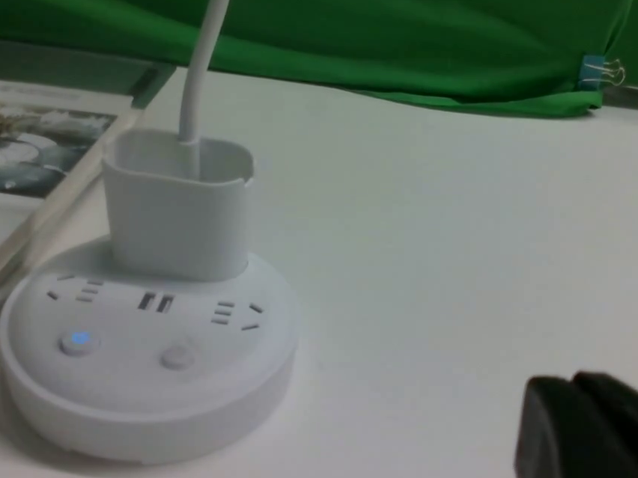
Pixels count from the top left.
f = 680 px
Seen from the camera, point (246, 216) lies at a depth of 32.2 cm.
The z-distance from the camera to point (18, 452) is 27.7 cm.
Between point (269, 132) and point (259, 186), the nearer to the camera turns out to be point (259, 186).
